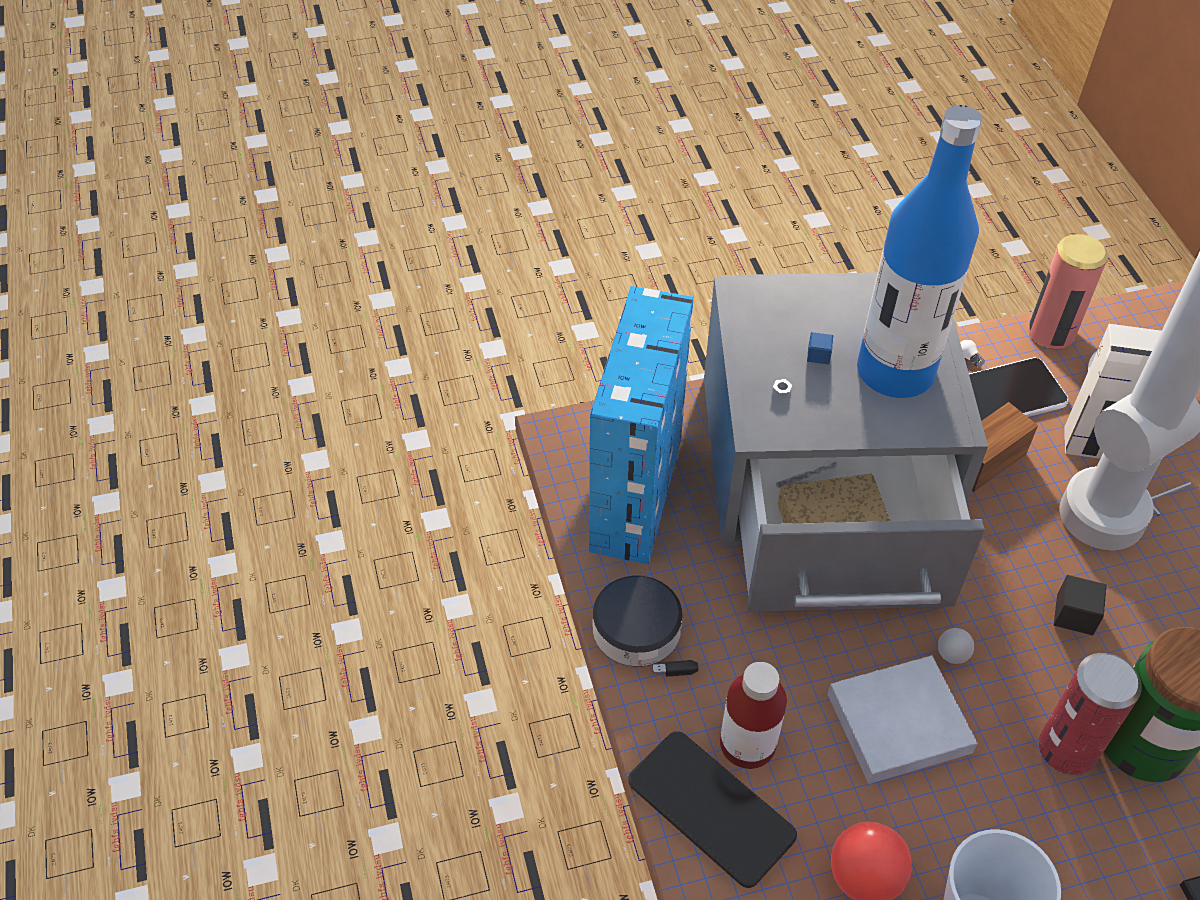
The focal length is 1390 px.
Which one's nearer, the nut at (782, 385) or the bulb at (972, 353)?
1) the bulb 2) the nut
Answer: 2
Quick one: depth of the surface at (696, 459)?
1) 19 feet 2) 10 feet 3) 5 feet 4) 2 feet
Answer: 3
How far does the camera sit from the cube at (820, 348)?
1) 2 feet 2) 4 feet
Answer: 2
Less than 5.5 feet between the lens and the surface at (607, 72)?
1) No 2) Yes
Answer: 1
